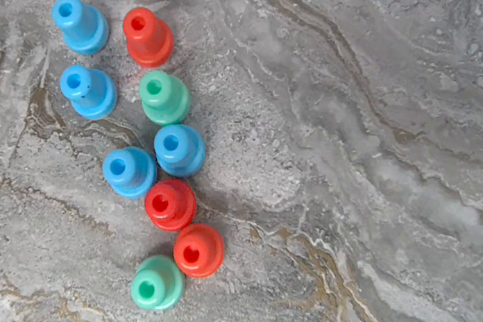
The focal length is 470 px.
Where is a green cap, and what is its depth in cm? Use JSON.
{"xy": [157, 282], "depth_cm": 22.2}
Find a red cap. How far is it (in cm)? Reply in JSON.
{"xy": [148, 34], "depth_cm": 23.9}
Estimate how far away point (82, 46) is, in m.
0.266
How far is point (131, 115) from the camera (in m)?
0.270
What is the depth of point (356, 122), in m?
0.248
